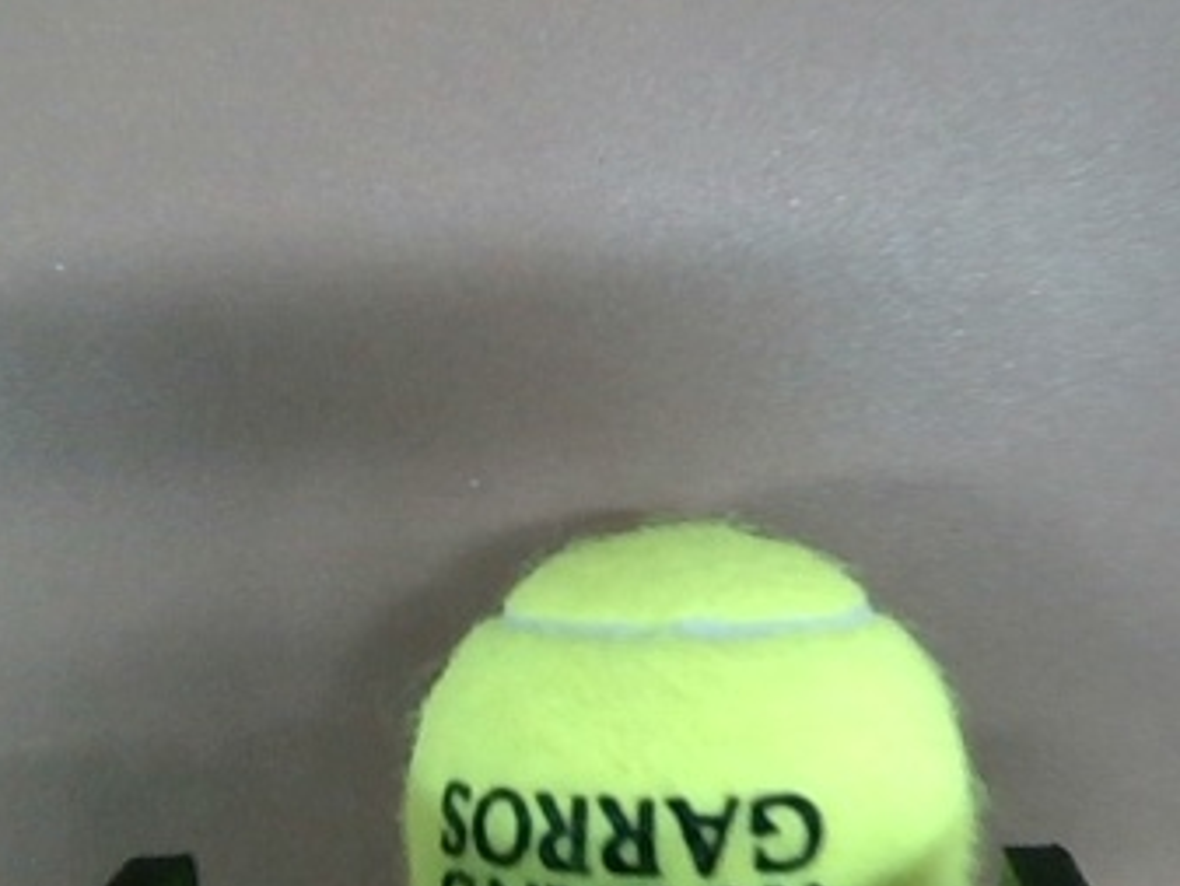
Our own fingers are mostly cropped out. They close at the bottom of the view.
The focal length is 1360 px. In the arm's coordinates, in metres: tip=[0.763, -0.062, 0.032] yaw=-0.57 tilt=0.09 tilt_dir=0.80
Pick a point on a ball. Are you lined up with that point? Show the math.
Ball: pixel (691, 821)
Where the gripper would land: (602, 880)
Gap right in the picture: about 0.011 m
Gap up in the picture: about 0.015 m
Picture right, in the arm's axes = (cos(yaw), sin(yaw)) = (cos(-0.57), sin(-0.57)) = (0.842, -0.540)
Picture up, in the arm's axes = (-sin(yaw), cos(yaw)) = (0.540, 0.842)
Move = gap right * picture right + gap up * picture up = 0.011 * (0.842, -0.540) + 0.015 * (0.540, 0.842) = (0.017, 0.007) m
Target = tip + move = (0.763, -0.062) + (0.017, 0.007) = (0.780, -0.055) m
Length of the move = sqrt(0.017^2 + 0.007^2) = 0.018 m
Lined up (within 0.02 m)? 0.018 < 0.02, so yes
